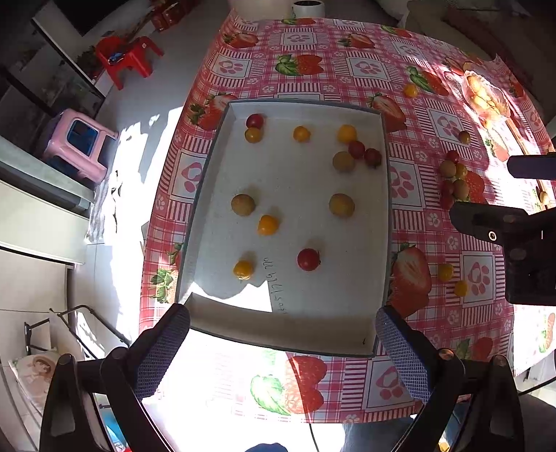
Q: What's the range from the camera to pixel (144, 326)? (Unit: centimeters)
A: 19.4
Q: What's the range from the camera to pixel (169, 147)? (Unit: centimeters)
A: 23.8
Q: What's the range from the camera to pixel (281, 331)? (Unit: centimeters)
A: 21.5
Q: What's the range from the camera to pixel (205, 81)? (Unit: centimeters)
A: 29.9
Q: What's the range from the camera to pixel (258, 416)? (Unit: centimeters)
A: 19.1
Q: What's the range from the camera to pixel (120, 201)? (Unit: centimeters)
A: 97.0
